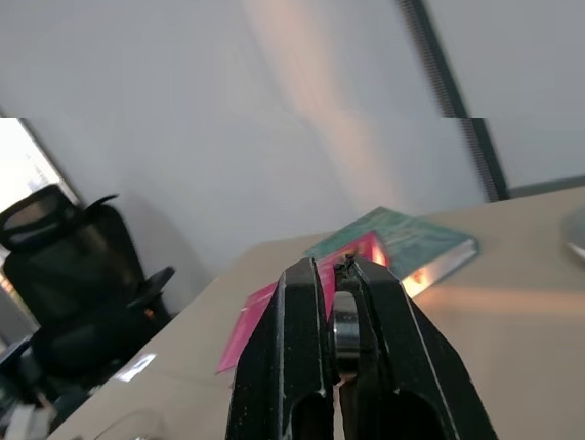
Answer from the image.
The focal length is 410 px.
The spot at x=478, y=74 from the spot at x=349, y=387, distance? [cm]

Best guess: 79.1 cm.

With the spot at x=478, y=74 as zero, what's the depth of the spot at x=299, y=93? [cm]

By about 19.9 cm.

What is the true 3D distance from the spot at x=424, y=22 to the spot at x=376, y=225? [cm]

They're about 39.3 cm apart.

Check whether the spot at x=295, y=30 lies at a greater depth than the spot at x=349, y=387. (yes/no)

yes

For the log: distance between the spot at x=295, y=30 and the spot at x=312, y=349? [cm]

They're about 90.6 cm apart.

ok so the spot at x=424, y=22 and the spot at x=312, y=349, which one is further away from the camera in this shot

The spot at x=424, y=22, by depth.

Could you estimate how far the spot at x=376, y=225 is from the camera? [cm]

66.7 cm, roughly.

